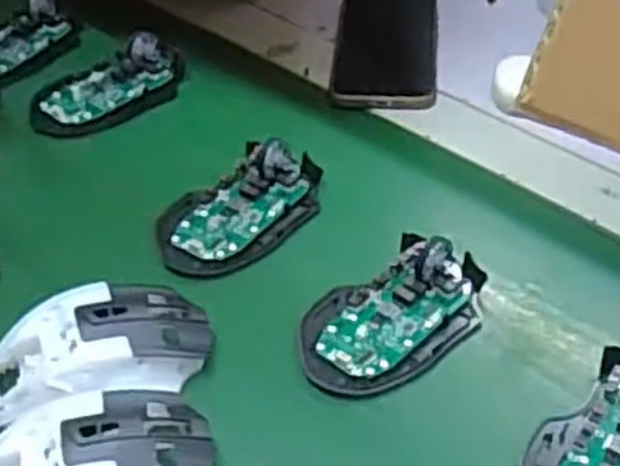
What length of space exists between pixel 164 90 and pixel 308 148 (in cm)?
12.6

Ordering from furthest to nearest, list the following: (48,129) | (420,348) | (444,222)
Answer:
(48,129) → (444,222) → (420,348)

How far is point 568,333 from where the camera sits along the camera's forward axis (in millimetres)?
457

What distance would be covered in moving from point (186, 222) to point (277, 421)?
15.3 centimetres

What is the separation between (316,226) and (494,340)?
137mm

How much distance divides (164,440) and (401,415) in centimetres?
11.5

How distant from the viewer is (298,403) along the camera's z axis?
435 mm

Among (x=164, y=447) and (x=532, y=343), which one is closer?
(x=164, y=447)

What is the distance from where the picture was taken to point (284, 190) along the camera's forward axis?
54.9 cm

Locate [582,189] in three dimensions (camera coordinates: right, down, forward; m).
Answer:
(0.173, -0.028, 0.541)

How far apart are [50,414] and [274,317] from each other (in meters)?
0.13

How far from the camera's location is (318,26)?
715 mm

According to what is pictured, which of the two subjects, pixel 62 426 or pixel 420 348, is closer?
pixel 62 426

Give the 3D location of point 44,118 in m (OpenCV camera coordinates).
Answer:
(-0.180, -0.076, 0.630)

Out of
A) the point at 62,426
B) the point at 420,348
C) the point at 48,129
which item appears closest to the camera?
the point at 62,426

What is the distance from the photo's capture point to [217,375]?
0.45 metres

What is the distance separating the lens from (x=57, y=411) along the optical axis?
40.0 cm

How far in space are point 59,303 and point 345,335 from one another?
0.475 ft

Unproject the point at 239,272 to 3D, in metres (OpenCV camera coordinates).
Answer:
(-0.039, 0.023, 0.502)

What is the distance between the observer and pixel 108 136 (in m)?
0.63

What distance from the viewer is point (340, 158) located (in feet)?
1.90

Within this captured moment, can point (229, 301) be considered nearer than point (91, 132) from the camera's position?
Yes

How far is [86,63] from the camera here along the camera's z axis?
67.5cm
